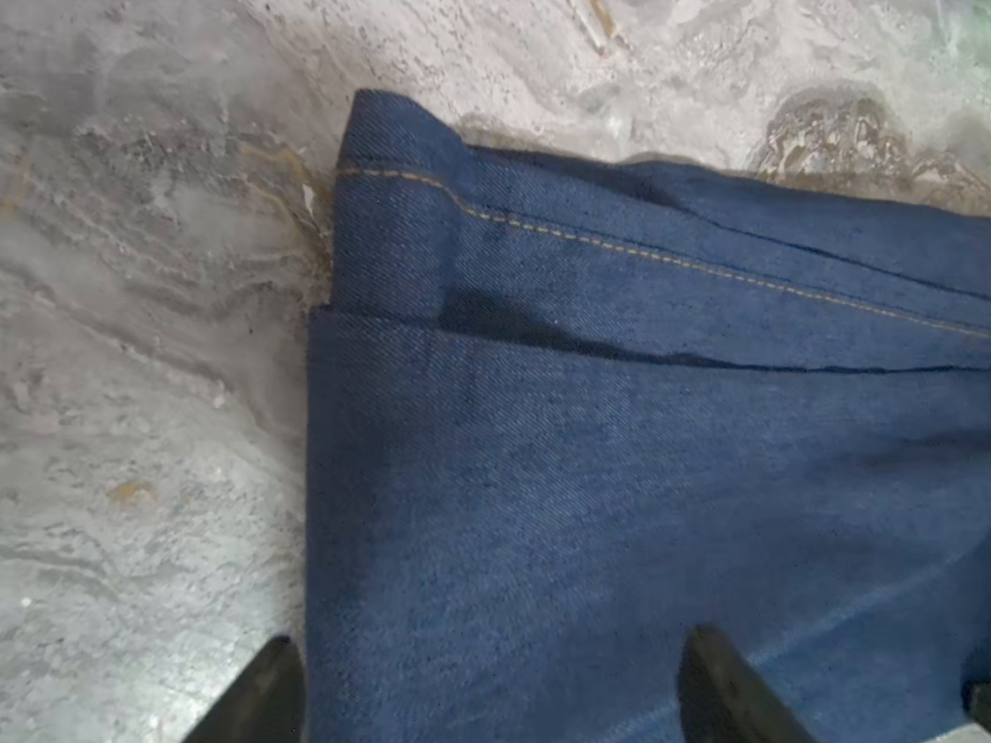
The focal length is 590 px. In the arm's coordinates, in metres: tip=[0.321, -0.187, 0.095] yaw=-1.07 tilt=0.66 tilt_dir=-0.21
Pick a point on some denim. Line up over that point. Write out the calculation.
Denim: at (681, 397)
Going straight down, the gripper lands at: (385, 538)
Offset right in the image ~ 0.095 m
Offset up in the image ~ 0.029 m
Image right, in the arm's axes = (cos(yaw), sin(yaw)) = (cos(-1.07), sin(-1.07)) = (0.480, -0.877)
Image up, in the arm's axes = (-sin(yaw), cos(yaw)) = (0.877, 0.480)
Move = offset right * image right + offset up * image up = 0.095 * (0.480, -0.877) + 0.029 * (0.877, 0.480) = (0.071, -0.069) m
Goal = tip + move = (0.321, -0.187) + (0.071, -0.069) = (0.392, -0.256) m
Distance to move = sqrt(0.071**2 + (-0.069)**2) = 0.099 m
Lined up before the move (within 0.02 m)? 0.099 >= 0.02, so no
